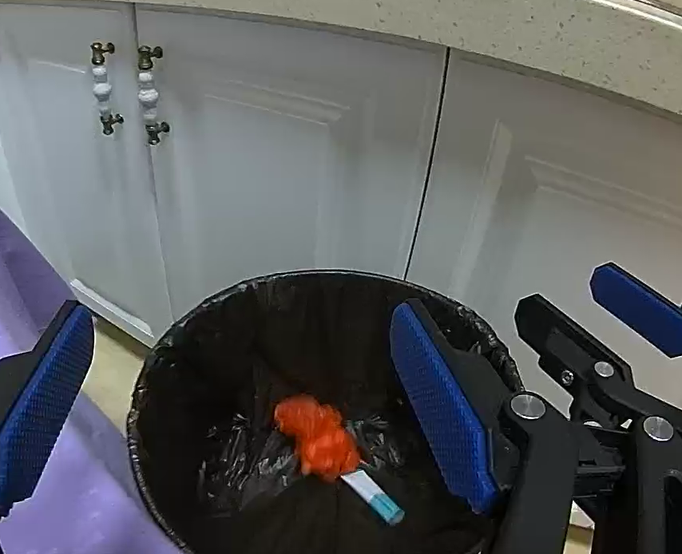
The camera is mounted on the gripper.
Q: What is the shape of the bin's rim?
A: The rim of the bin is round.
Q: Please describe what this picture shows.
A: Black gripper fingers with blue pads are positioned around a bin with a black liner, which holds a crumpled orange item and a small white-and-blue item, in front of white cabinets beneath a pale speckled countertop.
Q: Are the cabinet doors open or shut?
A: The cabinet doors are shut.
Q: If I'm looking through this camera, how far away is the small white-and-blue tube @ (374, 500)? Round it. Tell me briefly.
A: About 16 in.
